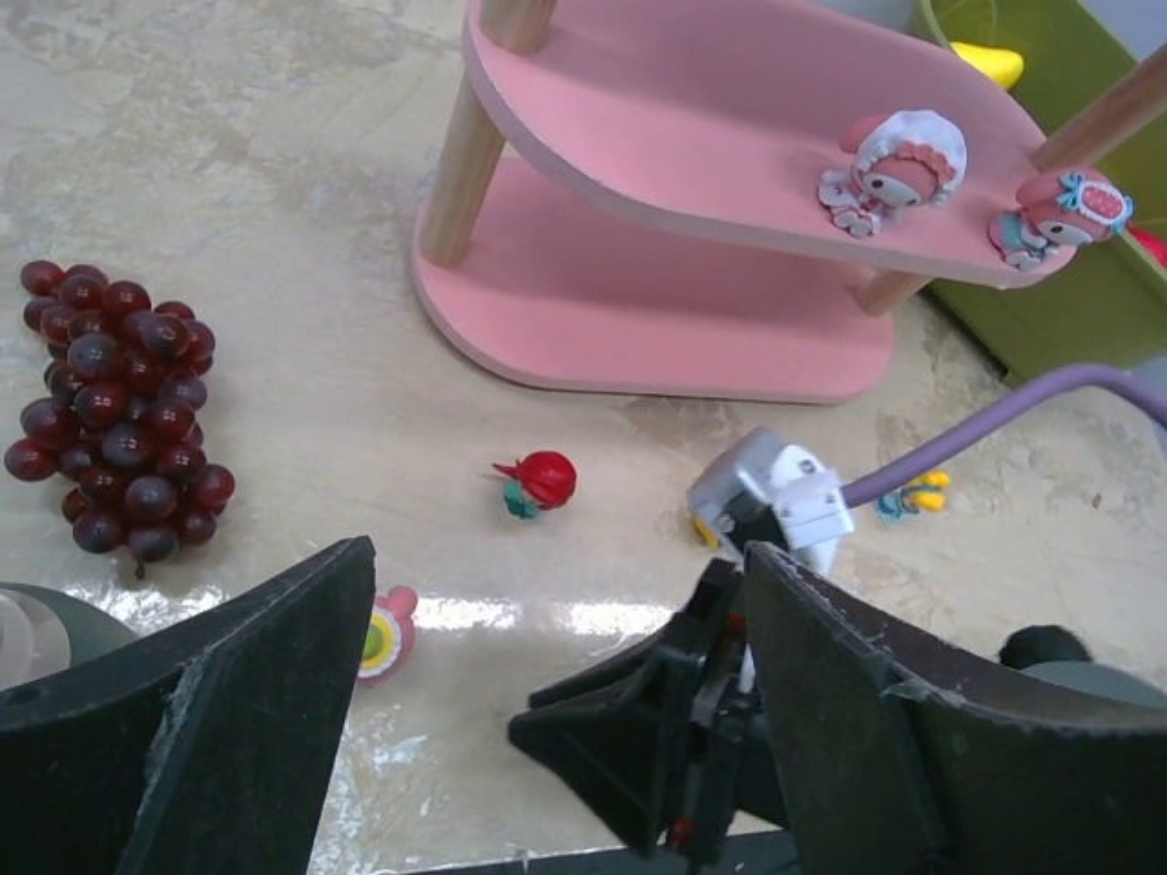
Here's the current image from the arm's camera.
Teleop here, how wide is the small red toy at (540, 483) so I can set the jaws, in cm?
~3.4 centimetres

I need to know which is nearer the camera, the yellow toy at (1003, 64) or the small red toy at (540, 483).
the small red toy

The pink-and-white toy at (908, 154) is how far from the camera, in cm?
~30.5 centimetres

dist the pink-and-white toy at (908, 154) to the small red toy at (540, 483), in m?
~0.241 metres

